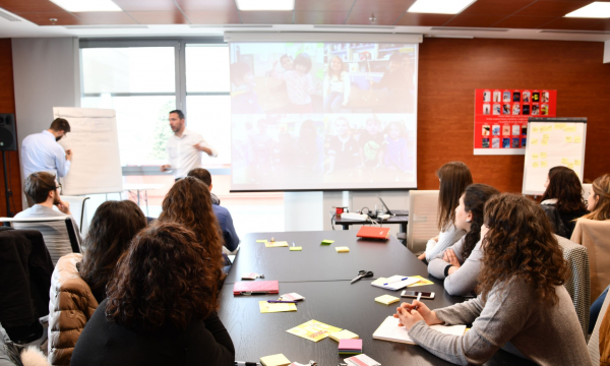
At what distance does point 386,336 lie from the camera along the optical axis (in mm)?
1522

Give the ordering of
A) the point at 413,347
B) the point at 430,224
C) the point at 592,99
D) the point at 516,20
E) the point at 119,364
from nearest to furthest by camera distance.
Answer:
1. the point at 119,364
2. the point at 413,347
3. the point at 430,224
4. the point at 516,20
5. the point at 592,99

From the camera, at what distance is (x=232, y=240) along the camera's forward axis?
3014 millimetres

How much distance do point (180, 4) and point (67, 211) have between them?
93.7 inches

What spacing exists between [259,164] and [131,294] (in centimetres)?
462

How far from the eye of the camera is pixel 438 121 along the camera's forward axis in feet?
19.5

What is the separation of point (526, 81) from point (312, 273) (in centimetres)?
518

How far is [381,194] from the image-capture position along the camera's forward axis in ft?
19.2

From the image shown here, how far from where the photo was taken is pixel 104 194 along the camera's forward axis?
621 cm

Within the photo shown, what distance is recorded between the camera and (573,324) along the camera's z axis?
135 centimetres

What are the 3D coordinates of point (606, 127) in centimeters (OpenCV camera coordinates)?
(442, -81, 615)

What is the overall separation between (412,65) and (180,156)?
3.34 metres

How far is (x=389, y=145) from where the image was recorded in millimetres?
5766

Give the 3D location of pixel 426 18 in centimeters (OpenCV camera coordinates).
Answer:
(144, -195, 498)

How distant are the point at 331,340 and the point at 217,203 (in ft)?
6.51

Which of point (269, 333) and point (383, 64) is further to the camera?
point (383, 64)

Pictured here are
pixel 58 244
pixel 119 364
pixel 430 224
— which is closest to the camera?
pixel 119 364

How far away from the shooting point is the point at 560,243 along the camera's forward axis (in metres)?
1.83

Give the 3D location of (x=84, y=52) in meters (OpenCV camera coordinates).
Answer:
(-3.07, -1.82, 5.86)

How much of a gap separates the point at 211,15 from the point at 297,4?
1.05 metres

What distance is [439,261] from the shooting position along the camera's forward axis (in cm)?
222

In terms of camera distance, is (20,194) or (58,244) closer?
(58,244)

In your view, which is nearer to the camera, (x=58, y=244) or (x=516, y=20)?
(x=58, y=244)
